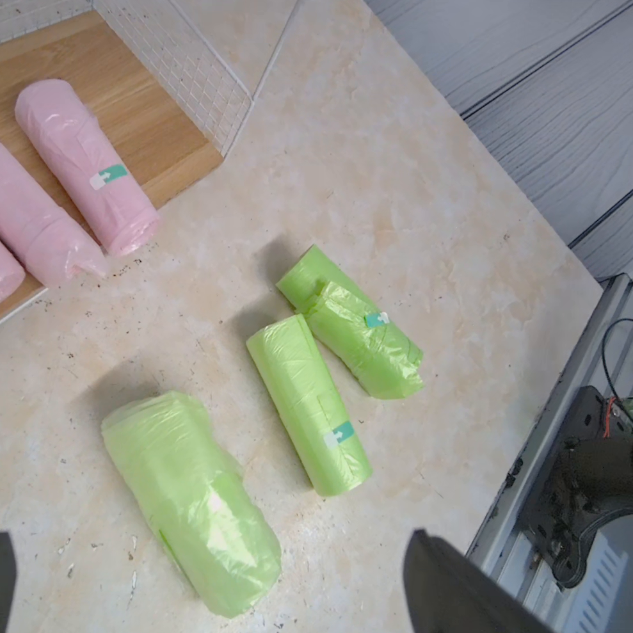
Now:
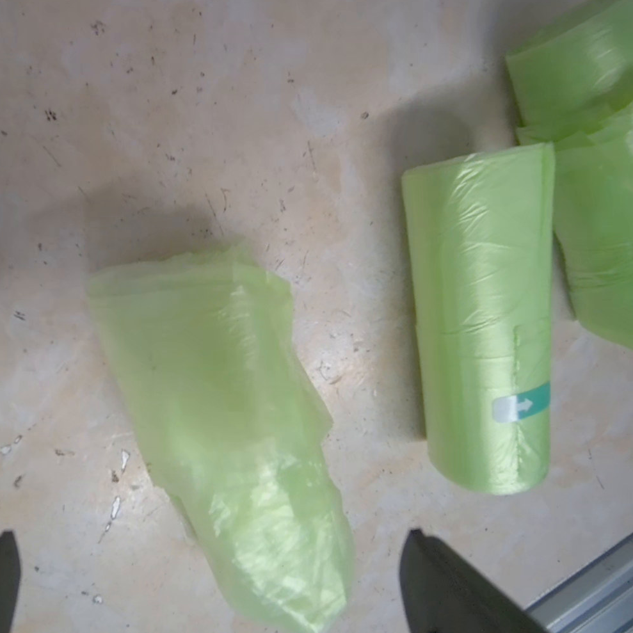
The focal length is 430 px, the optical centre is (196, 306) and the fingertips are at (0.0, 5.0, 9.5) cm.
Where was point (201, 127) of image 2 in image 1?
[143, 344]
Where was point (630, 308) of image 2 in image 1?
[378, 378]
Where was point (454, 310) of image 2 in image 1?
[287, 396]
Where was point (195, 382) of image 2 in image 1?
[164, 447]
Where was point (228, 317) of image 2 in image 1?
[173, 414]
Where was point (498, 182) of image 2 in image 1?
[282, 334]
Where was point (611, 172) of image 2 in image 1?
[332, 319]
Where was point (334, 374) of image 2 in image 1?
[247, 457]
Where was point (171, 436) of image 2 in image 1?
[157, 481]
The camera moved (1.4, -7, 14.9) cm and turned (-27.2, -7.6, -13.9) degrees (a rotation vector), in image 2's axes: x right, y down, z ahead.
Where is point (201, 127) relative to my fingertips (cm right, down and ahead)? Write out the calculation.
Match in image 1: (143, 344)
Lens distortion: small, but non-square pixels can throw off triangulation
Estimated depth ≈ 16.6 cm
Right of the camera ≈ 0.2 cm
Down from the camera ≈ -6.5 cm
From the fingertips = (right, down, depth) - fingertips = (0.2, -6.5, 16.6) - (0.0, 5.0, 9.5) = (0.2, -11.5, 7.1) cm
Would the fingertips close on that exact spot? no
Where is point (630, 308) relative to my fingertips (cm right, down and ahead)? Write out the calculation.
Match in image 1: (378, 378)
Lens distortion: small
With the camera's turn undone = (378, 378) rotated by (27.2, 7.6, 13.9) degrees = (453, 222)
Shift in x = 453 - 630 = -177 px
Pixels from centre = 453 - 196 = 257 px
Depth = (focal length × move right - pixels from centre × move ahead) / shift = (430 × 1.4 - 257 × 14.9) / (-177) = (602 - 3829.3) / (-177) = -3227.3 / (-177) = 18.2 cm
Right of the camera = (x - centre x) × depth / focal length = (630 - 196) × 18.2 / 430 = 18.4 cm
Down from the camera = (y - centre y) × depth / focal length = (308 - 306) × 18.2 / 430 = 0.1 cm
From the fingertips = (right, down, depth) - fingertips = (18.4, 0.1, 18.2) - (0.0, 5.0, 9.5) = (18.4, -4.9, 8.7) cm
Would the fingertips close on that exact spot? no
